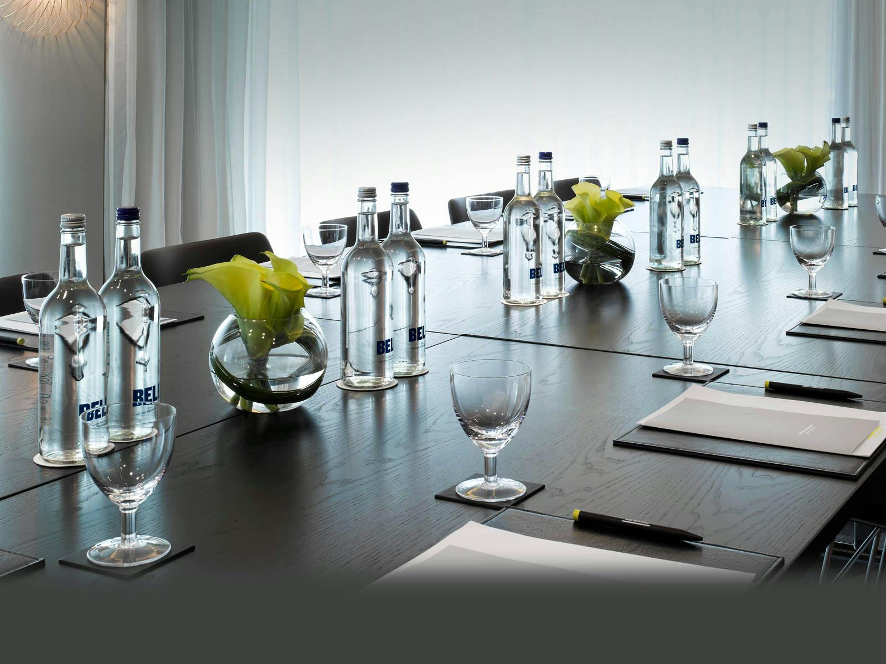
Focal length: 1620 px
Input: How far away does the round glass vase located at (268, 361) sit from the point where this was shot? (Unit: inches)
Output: 70.3 inches.
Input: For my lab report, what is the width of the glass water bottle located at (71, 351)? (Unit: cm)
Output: 6.5 centimetres.
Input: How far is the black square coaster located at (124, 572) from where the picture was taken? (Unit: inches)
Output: 52.6 inches.
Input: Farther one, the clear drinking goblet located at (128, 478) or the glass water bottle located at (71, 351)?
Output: The glass water bottle.
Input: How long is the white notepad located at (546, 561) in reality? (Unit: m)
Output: 0.309 metres.
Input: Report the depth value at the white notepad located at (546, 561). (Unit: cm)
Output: 134.1 centimetres.
